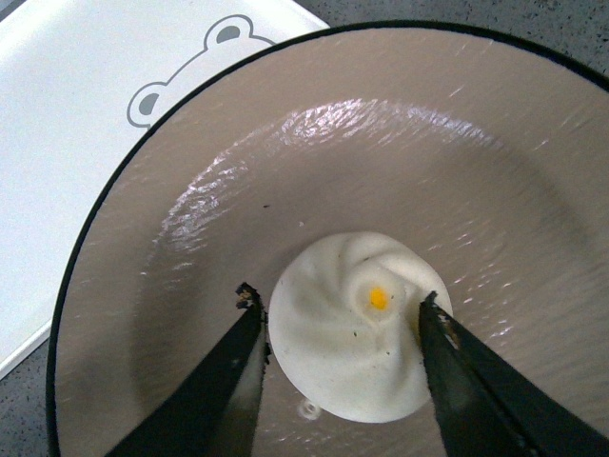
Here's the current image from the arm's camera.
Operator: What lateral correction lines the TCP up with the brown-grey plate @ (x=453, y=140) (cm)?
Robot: Right 4.8 cm
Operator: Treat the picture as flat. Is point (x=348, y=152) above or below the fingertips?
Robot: Above
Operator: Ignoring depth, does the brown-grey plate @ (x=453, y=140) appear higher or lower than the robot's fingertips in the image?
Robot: Higher
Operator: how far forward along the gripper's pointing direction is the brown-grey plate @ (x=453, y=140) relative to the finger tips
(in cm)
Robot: 6.4 cm
